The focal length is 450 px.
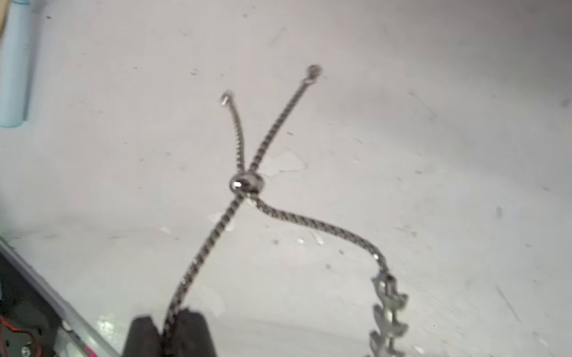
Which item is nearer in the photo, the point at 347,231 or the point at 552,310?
the point at 552,310

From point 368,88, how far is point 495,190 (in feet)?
0.201

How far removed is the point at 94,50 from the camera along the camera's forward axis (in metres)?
0.300

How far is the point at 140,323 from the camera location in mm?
92

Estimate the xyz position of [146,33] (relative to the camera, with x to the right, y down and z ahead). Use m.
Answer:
(-0.091, -0.088, 0.275)

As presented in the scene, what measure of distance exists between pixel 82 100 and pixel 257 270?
0.565 ft

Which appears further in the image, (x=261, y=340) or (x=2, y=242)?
(x=2, y=242)

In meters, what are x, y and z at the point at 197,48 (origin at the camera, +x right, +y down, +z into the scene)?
(-0.053, -0.073, 0.261)

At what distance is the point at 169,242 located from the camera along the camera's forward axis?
0.959 ft

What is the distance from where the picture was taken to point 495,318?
22.2 cm

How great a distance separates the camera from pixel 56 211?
1.124 ft

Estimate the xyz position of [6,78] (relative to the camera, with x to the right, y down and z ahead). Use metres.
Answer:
(-0.226, -0.072, 0.316)

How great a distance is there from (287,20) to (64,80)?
193 mm

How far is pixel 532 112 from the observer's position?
20.3cm

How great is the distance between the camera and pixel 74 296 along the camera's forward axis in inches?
13.51

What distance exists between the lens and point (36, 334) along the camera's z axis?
0.359 meters

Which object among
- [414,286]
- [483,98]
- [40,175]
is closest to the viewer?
[483,98]

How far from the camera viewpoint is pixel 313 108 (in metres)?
0.238

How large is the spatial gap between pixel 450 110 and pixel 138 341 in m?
0.168

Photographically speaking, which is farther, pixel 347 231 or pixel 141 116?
pixel 141 116

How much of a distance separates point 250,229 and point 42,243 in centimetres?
20.5

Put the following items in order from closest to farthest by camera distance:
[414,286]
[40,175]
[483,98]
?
1. [483,98]
2. [414,286]
3. [40,175]

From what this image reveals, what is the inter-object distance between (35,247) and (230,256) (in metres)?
0.200
